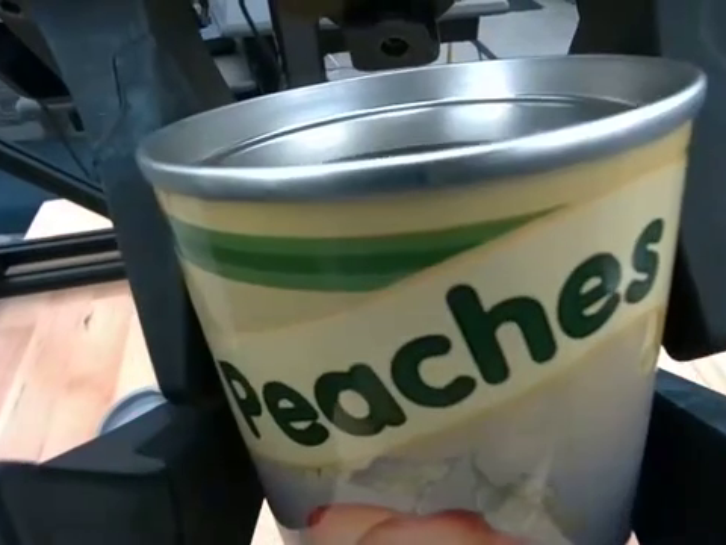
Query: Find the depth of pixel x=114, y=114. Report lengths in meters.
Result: Approx. 0.082 meters.
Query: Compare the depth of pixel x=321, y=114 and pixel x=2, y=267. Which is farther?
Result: Pixel x=2, y=267.
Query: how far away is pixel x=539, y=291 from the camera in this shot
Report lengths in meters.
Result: Approx. 0.049 meters.
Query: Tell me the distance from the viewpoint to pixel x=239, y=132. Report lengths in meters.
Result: Approx. 0.088 meters.
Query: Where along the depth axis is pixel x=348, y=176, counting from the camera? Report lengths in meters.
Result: Approx. 0.044 meters.
